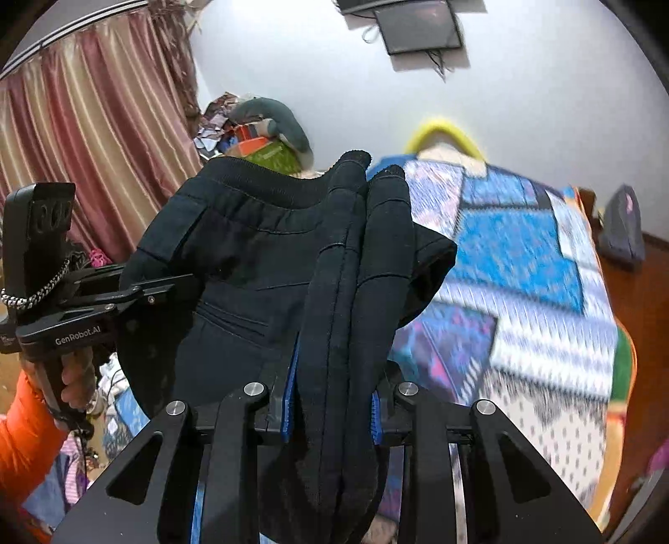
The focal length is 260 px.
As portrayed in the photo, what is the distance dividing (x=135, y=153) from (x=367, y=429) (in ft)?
6.295

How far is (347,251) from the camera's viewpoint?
0.374 ft

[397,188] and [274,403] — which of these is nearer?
[274,403]

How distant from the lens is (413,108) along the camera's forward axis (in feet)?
3.738

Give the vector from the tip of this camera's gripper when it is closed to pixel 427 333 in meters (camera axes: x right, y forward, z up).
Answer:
(0.119, 0.162, -0.030)

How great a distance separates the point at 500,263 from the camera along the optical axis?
1.065 feet

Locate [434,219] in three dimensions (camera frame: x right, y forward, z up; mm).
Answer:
(221, 495, 121)

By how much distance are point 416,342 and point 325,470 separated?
23.9cm

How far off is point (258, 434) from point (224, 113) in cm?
201.9

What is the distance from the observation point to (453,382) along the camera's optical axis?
251 millimetres

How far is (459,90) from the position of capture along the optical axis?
92.9 centimetres

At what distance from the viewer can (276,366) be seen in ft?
0.292

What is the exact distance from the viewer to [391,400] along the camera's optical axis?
7.4 cm

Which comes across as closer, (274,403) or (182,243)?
(274,403)

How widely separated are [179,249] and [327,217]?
0.098 metres

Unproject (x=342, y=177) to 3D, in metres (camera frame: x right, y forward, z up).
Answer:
(0.009, 0.148, 0.061)

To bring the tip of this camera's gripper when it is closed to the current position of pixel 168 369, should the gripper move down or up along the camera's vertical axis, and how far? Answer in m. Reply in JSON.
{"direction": "down", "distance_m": 0.025}

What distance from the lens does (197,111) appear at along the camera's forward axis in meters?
1.549

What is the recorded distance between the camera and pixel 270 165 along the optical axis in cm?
154.9

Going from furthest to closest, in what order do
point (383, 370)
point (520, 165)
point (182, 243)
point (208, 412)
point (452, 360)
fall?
1. point (520, 165)
2. point (452, 360)
3. point (182, 243)
4. point (383, 370)
5. point (208, 412)

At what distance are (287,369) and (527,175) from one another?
159.5 cm

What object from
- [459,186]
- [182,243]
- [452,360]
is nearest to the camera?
[182,243]

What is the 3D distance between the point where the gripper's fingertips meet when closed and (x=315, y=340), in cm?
3.8

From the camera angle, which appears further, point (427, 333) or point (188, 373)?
point (427, 333)

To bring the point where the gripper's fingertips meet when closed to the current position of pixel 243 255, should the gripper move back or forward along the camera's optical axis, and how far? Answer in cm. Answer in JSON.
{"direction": "forward", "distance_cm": 3.3}

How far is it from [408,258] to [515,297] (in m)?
0.279

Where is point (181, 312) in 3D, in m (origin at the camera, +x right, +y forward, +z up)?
(-0.096, 0.150, -0.023)
